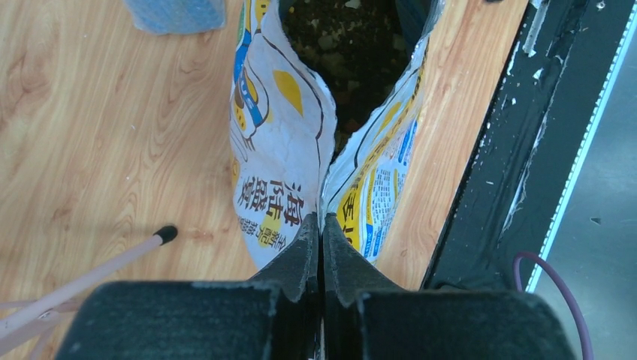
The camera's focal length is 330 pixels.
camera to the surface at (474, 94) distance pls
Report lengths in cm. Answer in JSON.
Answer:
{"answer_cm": 39.9}
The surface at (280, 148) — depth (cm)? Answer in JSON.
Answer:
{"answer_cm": 17.0}
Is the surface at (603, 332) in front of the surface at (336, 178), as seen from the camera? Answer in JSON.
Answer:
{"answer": false}
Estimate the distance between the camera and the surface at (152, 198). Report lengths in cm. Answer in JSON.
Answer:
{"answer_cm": 40.9}
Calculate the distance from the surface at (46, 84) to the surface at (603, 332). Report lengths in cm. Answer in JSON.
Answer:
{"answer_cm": 77.2}
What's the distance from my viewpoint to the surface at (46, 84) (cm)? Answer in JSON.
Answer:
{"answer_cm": 40.2}
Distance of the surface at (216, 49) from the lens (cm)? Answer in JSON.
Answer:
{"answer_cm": 39.8}
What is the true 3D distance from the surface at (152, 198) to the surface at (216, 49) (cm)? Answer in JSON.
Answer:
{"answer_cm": 20.3}
